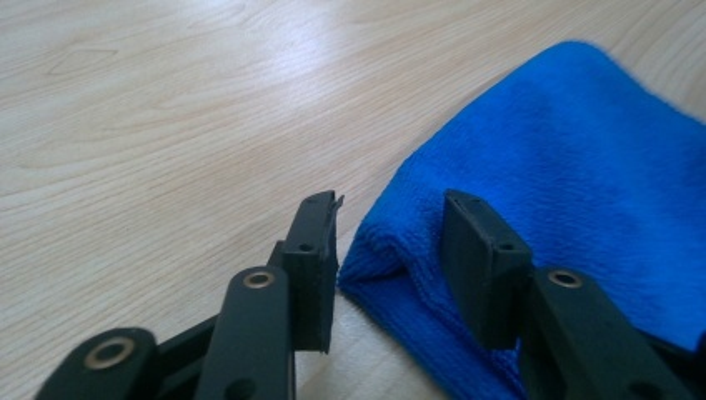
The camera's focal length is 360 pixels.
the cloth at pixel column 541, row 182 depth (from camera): 11.8cm
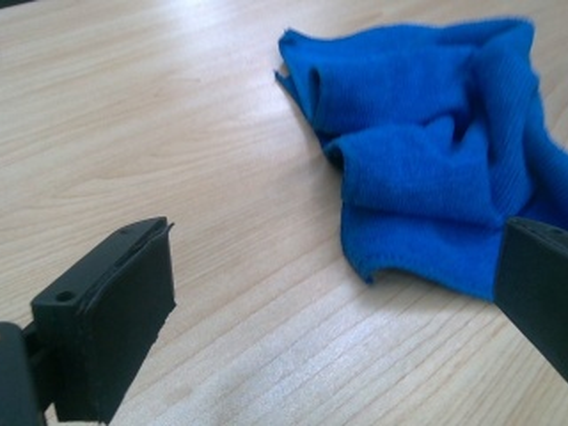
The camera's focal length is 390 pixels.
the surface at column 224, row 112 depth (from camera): 24.1cm
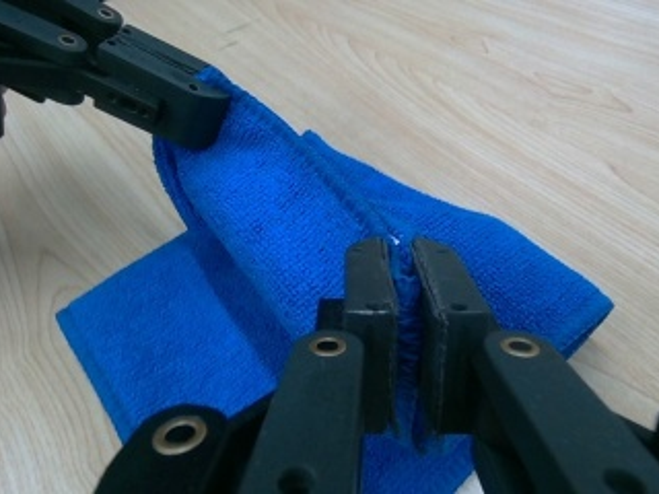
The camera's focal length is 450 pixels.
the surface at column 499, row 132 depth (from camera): 23.8cm
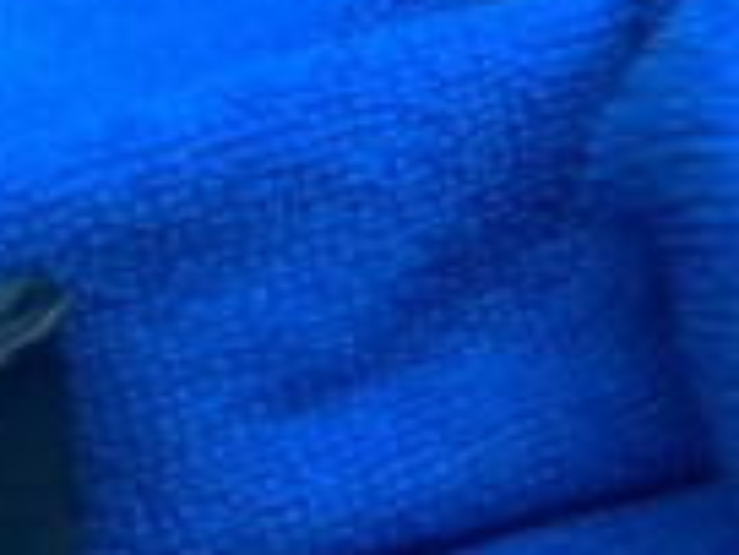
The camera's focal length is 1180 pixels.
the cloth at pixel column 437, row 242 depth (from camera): 9.9cm
